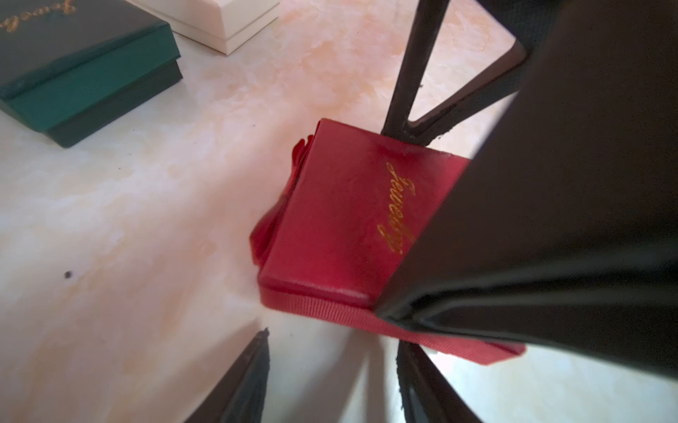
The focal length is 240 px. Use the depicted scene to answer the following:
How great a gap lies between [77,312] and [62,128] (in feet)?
0.292

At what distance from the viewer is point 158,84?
0.505 ft

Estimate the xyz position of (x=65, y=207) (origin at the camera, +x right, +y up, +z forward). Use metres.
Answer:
(-0.128, -0.001, 0.113)

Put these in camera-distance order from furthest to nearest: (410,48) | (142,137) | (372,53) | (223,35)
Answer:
(372,53)
(223,35)
(142,137)
(410,48)

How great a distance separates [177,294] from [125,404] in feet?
0.119

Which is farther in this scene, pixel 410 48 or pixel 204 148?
pixel 204 148

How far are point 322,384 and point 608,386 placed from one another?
5.50 inches

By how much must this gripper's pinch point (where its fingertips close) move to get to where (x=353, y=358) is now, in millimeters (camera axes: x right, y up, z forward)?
(8, -11, 7)

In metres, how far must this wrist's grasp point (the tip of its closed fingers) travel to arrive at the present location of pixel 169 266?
0.081

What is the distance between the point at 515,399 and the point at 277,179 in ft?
0.503

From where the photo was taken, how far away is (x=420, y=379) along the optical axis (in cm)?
7.0

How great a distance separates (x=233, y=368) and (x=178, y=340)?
0.039 m

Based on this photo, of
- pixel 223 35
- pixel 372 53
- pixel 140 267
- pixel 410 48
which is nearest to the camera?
pixel 410 48

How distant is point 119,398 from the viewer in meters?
0.085

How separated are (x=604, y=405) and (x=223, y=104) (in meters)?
0.259

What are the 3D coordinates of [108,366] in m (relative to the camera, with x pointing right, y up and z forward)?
(-0.084, -0.056, 0.088)

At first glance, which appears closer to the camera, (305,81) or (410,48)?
(410,48)

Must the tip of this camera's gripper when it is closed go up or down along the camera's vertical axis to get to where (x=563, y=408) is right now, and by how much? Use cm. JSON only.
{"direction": "down", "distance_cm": 3.5}

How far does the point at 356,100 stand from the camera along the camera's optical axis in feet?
0.626

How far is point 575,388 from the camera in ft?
0.367

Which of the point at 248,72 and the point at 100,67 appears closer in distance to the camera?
the point at 100,67

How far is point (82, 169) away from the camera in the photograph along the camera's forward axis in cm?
12.4

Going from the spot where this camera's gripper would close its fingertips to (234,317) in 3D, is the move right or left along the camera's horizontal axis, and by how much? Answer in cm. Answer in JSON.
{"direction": "left", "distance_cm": 4.3}

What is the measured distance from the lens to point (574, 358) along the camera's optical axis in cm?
11.9

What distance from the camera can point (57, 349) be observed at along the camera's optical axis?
0.289 ft

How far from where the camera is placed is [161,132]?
0.144m

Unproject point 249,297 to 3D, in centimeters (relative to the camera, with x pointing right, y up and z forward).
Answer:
(-3.8, -3.9, 10.8)
